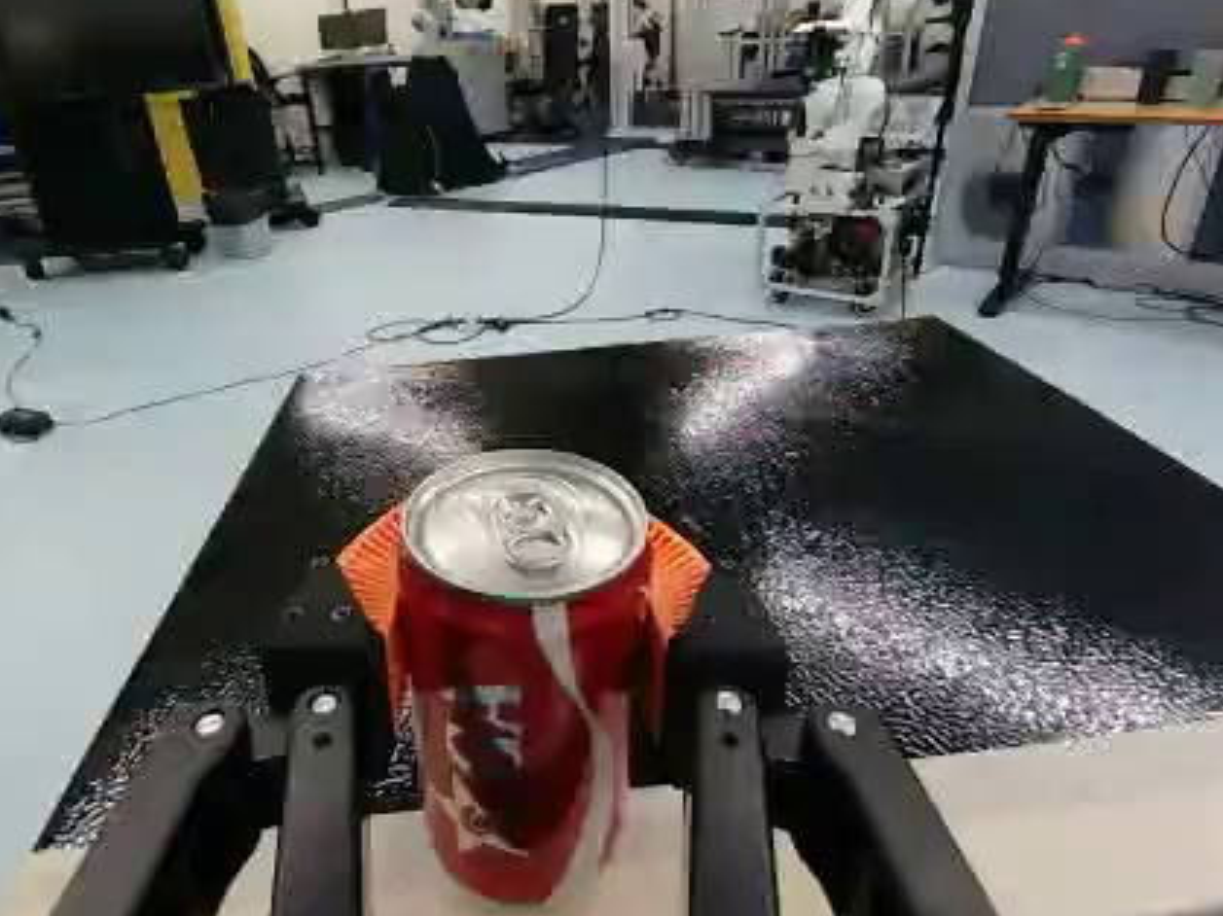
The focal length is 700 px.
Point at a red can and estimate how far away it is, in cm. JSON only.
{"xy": [521, 614], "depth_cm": 13.7}
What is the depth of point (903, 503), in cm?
32.8
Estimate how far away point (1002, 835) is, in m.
0.187
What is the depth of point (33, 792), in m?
1.073
